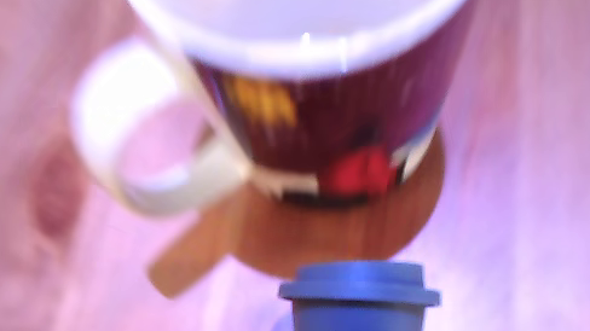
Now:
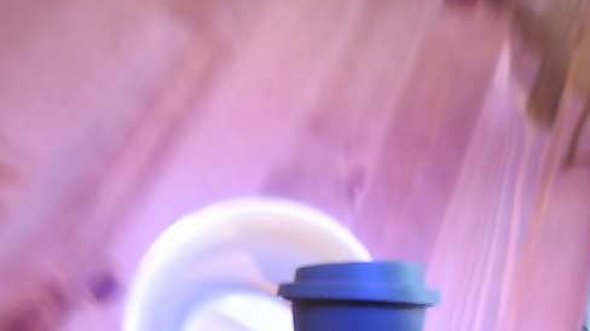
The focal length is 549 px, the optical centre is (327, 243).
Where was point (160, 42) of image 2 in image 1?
out of view
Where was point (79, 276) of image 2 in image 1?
hidden
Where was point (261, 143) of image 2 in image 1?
out of view
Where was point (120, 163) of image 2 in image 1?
out of view
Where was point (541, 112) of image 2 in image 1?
out of view
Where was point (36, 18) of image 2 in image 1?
out of view
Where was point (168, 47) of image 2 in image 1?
out of view
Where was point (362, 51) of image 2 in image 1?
out of view
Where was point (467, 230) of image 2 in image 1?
out of view
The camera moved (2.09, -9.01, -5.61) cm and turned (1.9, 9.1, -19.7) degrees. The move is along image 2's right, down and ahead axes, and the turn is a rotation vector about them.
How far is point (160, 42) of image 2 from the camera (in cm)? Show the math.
In image 1: out of view, so can't triangulate
Depth: about 29.5 cm
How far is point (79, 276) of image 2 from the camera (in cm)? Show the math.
In image 1: hidden, so can't triangulate
Depth: about 24.2 cm
